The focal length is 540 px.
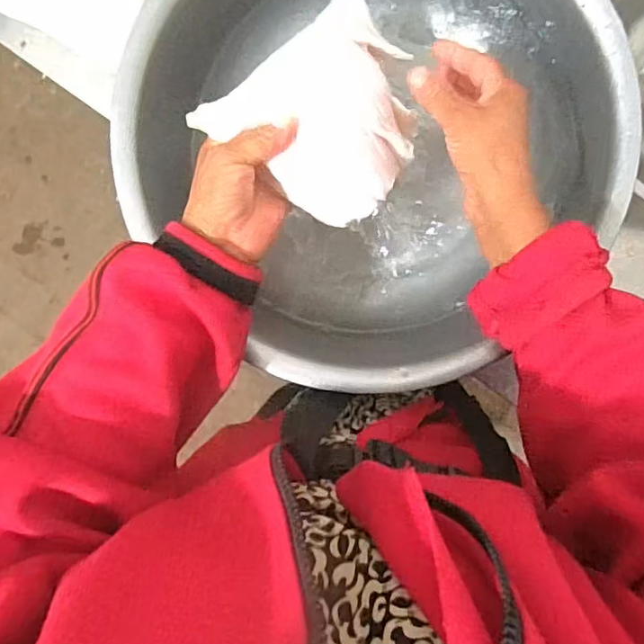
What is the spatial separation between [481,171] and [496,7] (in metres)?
0.199

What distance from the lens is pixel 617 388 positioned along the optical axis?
0.294 metres

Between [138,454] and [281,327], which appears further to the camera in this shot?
[281,327]

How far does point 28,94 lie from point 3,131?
11.6 centimetres

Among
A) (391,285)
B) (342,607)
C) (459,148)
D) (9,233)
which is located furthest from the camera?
(9,233)

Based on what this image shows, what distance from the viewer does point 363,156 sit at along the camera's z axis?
381 mm

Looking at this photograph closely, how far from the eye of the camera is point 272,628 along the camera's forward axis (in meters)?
0.208

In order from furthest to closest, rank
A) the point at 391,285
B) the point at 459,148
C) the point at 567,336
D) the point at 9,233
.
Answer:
the point at 9,233
the point at 391,285
the point at 459,148
the point at 567,336

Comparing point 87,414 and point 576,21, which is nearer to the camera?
point 87,414

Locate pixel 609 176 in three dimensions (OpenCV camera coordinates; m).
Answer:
(0.214, -0.108, 0.379)

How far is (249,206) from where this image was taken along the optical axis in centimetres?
37.1

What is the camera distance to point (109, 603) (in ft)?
0.749

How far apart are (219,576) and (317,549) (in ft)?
0.176

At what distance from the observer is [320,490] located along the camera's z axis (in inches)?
12.63

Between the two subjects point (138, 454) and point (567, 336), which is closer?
point (567, 336)

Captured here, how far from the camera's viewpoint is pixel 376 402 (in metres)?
0.473

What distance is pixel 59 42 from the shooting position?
0.541 meters

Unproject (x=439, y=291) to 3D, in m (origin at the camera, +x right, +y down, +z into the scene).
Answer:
(0.108, -0.030, 0.489)

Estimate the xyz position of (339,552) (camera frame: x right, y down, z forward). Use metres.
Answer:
(0.009, 0.105, 0.271)

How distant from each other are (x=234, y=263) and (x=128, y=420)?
11.6 cm

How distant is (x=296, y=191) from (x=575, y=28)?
25.9cm

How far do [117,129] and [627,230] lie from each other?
1.511ft

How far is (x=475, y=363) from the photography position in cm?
40.8
